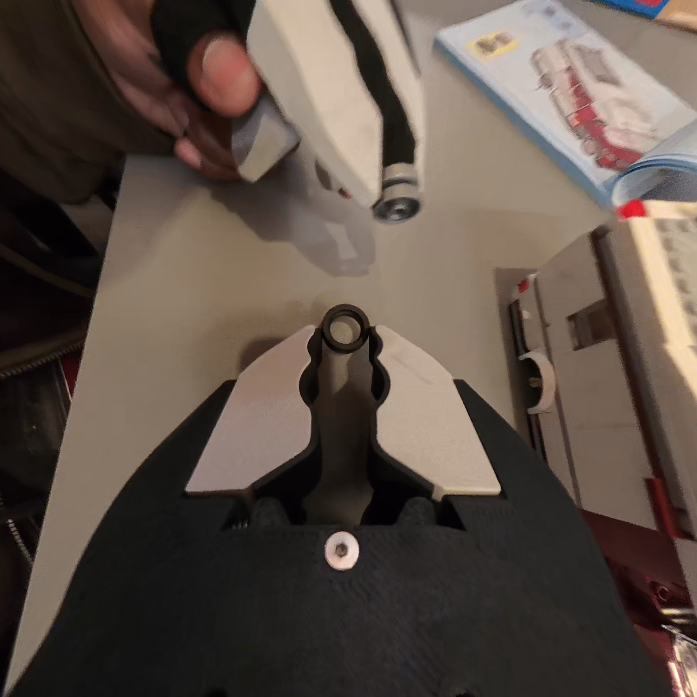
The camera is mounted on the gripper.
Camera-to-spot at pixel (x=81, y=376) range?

about 15.0 centimeters

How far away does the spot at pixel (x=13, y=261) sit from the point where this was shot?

about 16.8 centimeters

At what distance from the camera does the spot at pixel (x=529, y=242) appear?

about 19.0 centimeters

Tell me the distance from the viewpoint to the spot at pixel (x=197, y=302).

about 16.6 centimeters

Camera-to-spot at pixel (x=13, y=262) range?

about 16.6 centimeters

